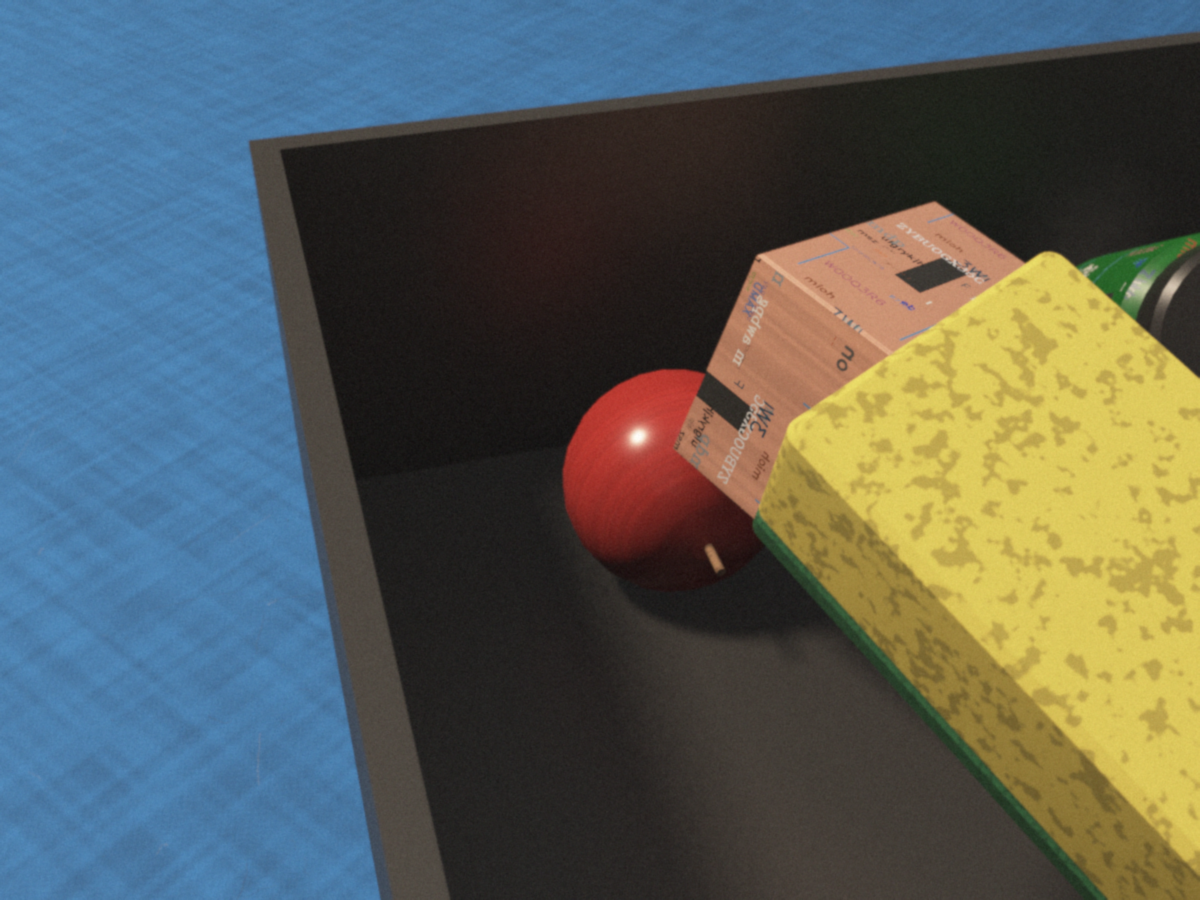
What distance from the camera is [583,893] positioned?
1.081 feet

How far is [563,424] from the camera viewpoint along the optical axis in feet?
1.504

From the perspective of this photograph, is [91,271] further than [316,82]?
No

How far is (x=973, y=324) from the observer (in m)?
0.253

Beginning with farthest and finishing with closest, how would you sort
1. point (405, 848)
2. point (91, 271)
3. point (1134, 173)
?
point (91, 271) → point (1134, 173) → point (405, 848)

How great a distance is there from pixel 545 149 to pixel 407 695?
6.18 inches

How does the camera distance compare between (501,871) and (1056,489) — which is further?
(501,871)

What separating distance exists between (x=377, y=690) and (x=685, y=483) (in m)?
0.159

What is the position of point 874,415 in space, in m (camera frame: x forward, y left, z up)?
(0.242, -0.047, 0.006)

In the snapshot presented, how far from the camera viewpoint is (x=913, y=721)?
1.218 feet

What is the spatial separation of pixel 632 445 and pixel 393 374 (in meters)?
0.094

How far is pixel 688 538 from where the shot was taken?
1.227 feet

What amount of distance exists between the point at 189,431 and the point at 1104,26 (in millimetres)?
552

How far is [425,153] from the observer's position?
387mm

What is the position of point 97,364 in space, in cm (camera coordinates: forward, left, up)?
(50.5, 18.1, 3.1)

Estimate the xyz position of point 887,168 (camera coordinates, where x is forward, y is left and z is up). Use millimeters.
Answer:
(432, -89, 87)

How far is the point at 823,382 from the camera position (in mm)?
321

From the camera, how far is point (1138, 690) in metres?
0.220

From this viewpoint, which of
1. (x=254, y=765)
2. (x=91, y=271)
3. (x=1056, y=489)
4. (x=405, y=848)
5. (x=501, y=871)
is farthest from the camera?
(x=91, y=271)

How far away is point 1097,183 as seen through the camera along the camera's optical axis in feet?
1.506

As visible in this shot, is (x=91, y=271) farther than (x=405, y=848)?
Yes

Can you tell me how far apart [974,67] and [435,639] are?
23.3 centimetres

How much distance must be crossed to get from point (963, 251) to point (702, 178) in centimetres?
9.1
